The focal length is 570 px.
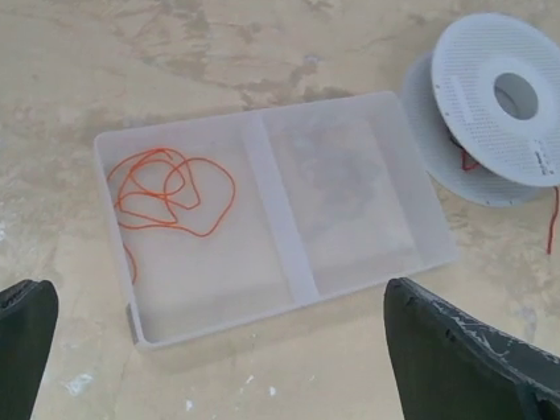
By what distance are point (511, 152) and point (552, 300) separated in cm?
16.7

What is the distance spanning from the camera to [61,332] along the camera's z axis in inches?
17.28

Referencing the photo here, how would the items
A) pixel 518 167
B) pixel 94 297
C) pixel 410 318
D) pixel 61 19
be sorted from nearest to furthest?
pixel 410 318
pixel 94 297
pixel 61 19
pixel 518 167

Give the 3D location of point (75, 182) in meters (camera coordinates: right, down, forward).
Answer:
(-0.176, -0.023, 0.479)

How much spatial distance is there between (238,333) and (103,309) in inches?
4.50

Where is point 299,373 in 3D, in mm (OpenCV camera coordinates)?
(15, 140, 493)

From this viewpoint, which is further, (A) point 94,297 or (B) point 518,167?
(B) point 518,167

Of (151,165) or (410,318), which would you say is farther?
(151,165)

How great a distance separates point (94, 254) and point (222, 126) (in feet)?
0.524

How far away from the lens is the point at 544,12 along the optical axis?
0.753 metres

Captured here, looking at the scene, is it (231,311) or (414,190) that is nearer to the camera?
(231,311)

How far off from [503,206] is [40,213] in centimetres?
46.9

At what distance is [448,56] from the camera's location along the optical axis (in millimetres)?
576

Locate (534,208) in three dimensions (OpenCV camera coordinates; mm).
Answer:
(278, -2, 638)

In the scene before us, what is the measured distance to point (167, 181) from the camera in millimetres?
502

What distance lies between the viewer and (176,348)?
1.527 ft

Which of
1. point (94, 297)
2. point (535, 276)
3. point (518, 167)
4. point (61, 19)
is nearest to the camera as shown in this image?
point (94, 297)

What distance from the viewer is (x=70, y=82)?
19.90 inches

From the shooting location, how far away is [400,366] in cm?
13.4

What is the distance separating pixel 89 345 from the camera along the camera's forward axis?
44.3cm

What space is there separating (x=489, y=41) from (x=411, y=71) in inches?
3.38

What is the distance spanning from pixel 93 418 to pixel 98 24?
35.5 cm

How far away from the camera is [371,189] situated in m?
0.574
